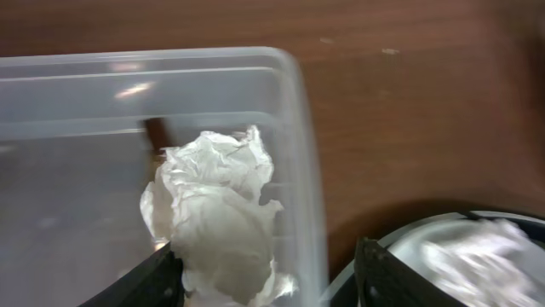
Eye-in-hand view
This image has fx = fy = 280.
### Tell me the distance from the viewpoint to point x=515, y=167.
approx. 27.1 cm

### At what distance from the camera does point x=204, y=120 appear?
approx. 27.1 cm

### checking depth order, point x=137, y=234 or point x=419, y=285 nearer the camera?
point x=419, y=285

### Roughly how far is point x=204, y=120 from point x=125, y=165 in the actual scene?
approx. 8.6 cm

### Where along the depth axis is point x=423, y=182, counting from the camera?
approx. 26.5 cm

